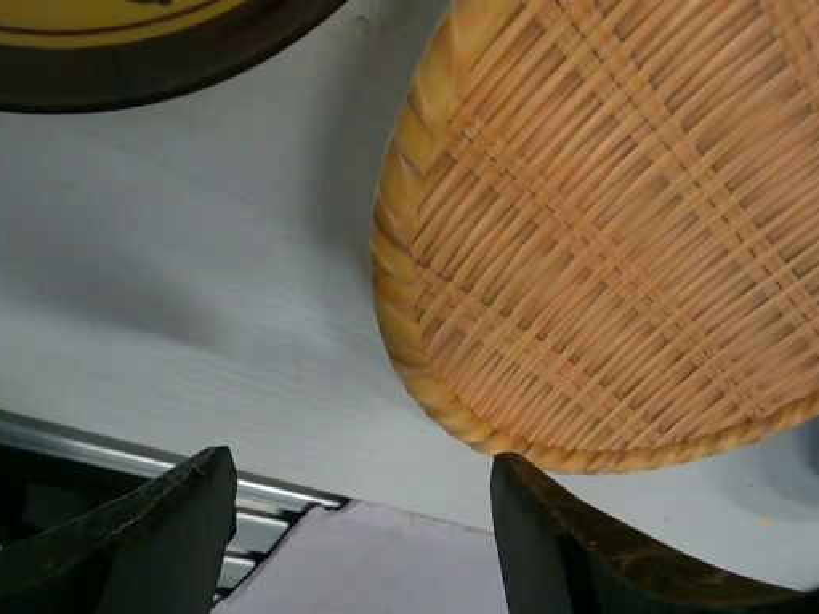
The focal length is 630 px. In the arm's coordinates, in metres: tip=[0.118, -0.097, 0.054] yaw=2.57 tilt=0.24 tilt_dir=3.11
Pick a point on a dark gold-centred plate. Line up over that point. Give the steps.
Dark gold-centred plate: at (92, 39)
Spot straight below the gripper: (334, 347)
Offset right in the image ≈ -0.039 m
Offset up in the image ≈ 0.085 m
Image right, in the arm's axes = (cos(yaw), sin(yaw)) = (cos(2.57), sin(2.57)) = (-0.841, 0.541)
Image up, in the arm's axes = (-sin(yaw), cos(yaw)) = (-0.541, -0.841)
Move = offset right · image right + offset up · image up = -0.039 · (-0.841, 0.541) + 0.085 · (-0.541, -0.841) = (-0.013, -0.093) m
New position = tip + move = (0.118, -0.097) + (-0.013, -0.093) = (0.105, -0.190) m
Length of the move = √((-0.013)² + (-0.093)²) = 0.094 m
Already lined up (within 0.02 m)? 0.094 ≥ 0.02, so no
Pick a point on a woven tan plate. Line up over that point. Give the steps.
Woven tan plate: at (651, 241)
Spot straight below the gripper: (334, 347)
Offset right in the image ≈ 0.077 m
Offset up in the image ≈ 0.035 m
Image right, in the arm's axes = (cos(yaw), sin(yaw)) = (cos(2.57), sin(2.57)) = (-0.841, 0.541)
Image up, in the arm's axes = (-sin(yaw), cos(yaw)) = (-0.541, -0.841)
Move = offset right · image right + offset up · image up = 0.077 · (-0.841, 0.541) + 0.035 · (-0.541, -0.841) = (-0.084, 0.012) m
New position = tip + move = (0.118, -0.097) + (-0.084, 0.012) = (0.034, -0.085) m
Length of the move = √((-0.084)² + 0.012²) = 0.085 m
Already lined up (within 0.02 m)? 0.085 ≥ 0.02, so no
